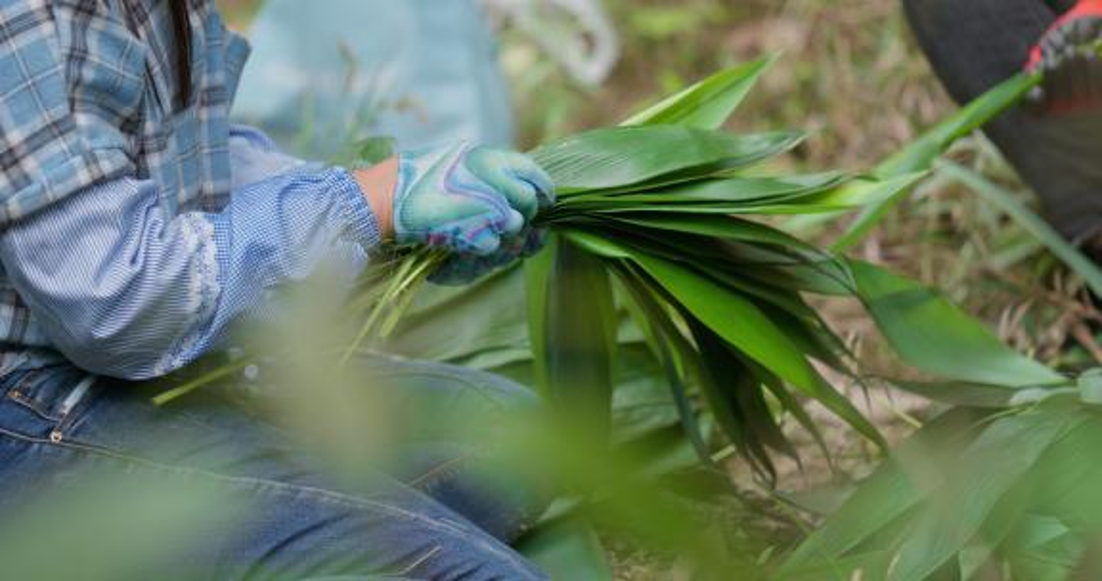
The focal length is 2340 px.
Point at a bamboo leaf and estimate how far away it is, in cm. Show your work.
Pixel: (942, 333)
Edges: (852, 270), (1057, 383)
Size in pixels = sqrt((1057 - 852)^2 + (383 - 270)^2) = 234 px
Real size: about 17.4 cm
Depth = focal length * real size / size in pixels = 2340 * 17.4 / 234 = 174.0 cm
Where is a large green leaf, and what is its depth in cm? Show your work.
Pixel: (714, 192)
Edges: (565, 199), (844, 180)
Size in pixels = sqrt((844 - 565)^2 + (199 - 180)^2) = 280 px
Real size: about 19.3 cm
Depth = focal length * real size / size in pixels = 2340 * 19.3 / 280 = 161.3 cm
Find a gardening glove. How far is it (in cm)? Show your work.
Pixel: (471, 207)
Edges: (395, 201), (548, 207)
Size in pixels = sqrt((548 - 395)^2 + (207 - 201)^2) = 153 px
Real size: about 10.0 cm
Depth = focal length * real size / size in pixels = 2340 * 10.0 / 153 = 152.9 cm
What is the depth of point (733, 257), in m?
1.646
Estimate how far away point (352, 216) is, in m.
1.506
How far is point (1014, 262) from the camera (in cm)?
219.0
